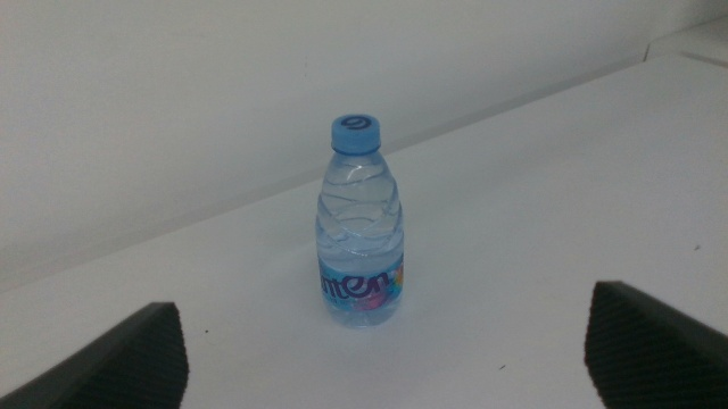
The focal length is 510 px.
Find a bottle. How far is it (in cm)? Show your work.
Position in the image: (360, 233)
Opposite edges: (316, 220), (402, 220)
Span in pixels = 402 − 316 = 86 px
True span ≈ 6.0 cm
Distance = focal length × true span / span in pixels = 510 × 6.0 / 86 = 35.6 cm
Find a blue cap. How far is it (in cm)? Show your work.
Position in the image: (355, 128)
Opposite edges: (332, 135), (379, 135)
Span in pixels = 379 − 332 = 47 px
True span ≈ 3.0 cm
Distance = focal length × true span / span in pixels = 510 × 3.0 / 47 = 32.6 cm
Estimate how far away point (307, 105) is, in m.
0.576
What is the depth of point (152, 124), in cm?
48.7
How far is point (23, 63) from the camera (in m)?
0.401
